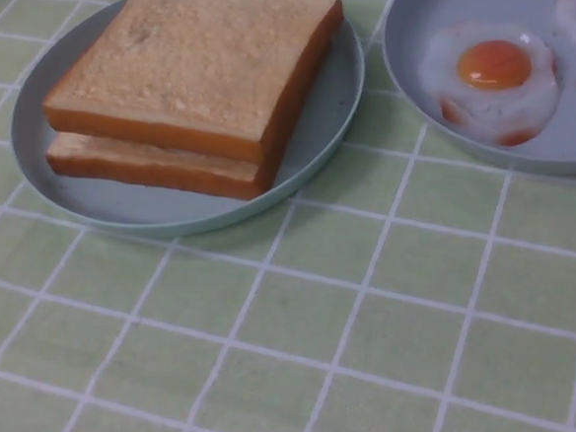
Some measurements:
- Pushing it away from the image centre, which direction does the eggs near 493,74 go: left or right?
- Right
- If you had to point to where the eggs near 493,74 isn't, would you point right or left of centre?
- Left
